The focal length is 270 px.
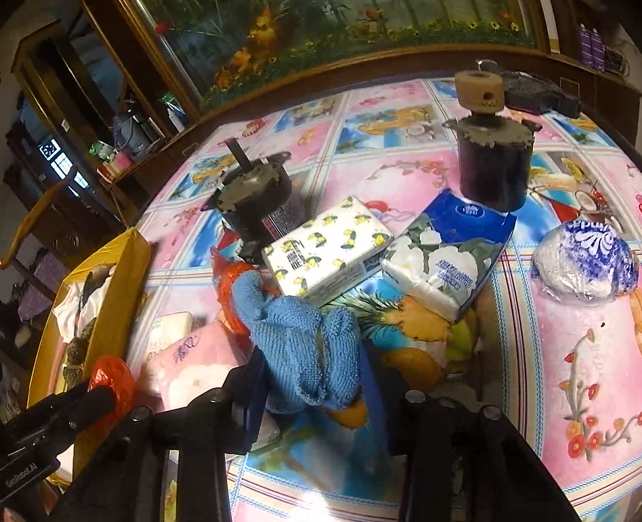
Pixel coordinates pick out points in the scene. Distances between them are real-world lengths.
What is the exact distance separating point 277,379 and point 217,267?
93 mm

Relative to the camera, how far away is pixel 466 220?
0.440ft

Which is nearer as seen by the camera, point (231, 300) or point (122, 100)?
point (231, 300)

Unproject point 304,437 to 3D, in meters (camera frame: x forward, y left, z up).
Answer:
(0.115, 0.008, -0.091)

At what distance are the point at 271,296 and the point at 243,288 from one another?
0.017m

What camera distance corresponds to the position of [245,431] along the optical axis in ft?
0.216

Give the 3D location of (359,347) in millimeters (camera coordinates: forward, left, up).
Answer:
(113, -17, -38)

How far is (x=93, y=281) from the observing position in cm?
24.9

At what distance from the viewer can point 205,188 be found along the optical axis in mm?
375

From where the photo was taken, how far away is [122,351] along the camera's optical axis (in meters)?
0.202

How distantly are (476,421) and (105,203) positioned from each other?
99.82 inches

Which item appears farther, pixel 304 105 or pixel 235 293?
pixel 304 105

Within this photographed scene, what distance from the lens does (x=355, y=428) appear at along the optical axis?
11.1 cm

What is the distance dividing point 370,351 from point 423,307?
0.177 ft

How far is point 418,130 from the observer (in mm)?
269

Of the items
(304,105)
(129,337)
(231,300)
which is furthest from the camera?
(304,105)

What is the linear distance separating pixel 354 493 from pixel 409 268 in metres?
0.116

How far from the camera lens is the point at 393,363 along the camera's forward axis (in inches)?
4.99

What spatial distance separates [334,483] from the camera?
9.4 centimetres

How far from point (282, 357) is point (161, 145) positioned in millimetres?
1652

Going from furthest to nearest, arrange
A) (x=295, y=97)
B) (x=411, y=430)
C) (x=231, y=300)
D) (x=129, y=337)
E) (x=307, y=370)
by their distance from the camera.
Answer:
(x=295, y=97) > (x=129, y=337) > (x=231, y=300) > (x=307, y=370) > (x=411, y=430)

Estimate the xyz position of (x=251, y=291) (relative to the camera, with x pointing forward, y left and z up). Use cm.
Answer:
(14.5, 3.9, -1.7)
